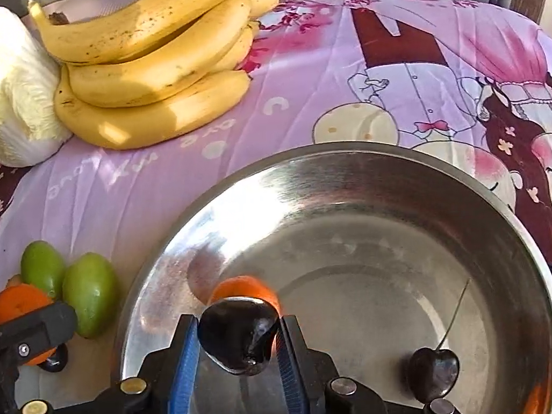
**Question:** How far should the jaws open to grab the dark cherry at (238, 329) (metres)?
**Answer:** approximately 0.027 meters

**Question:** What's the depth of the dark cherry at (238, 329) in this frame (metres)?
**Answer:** approximately 0.108 meters

